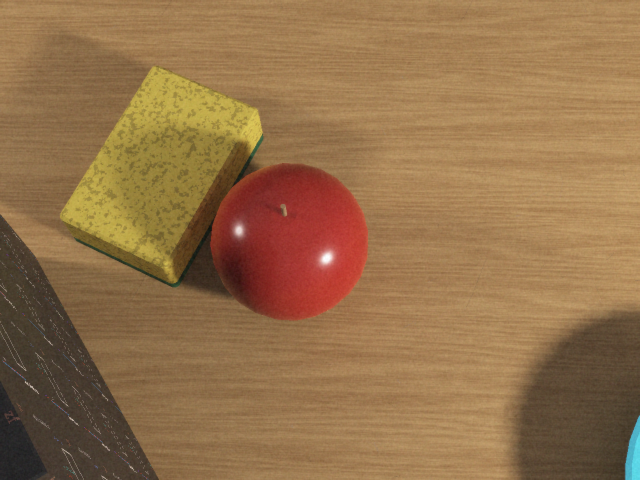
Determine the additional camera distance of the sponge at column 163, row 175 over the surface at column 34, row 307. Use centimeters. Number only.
12.8
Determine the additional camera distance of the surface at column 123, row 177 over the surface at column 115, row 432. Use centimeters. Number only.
10.1
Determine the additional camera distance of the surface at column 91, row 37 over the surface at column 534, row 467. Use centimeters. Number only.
10.4
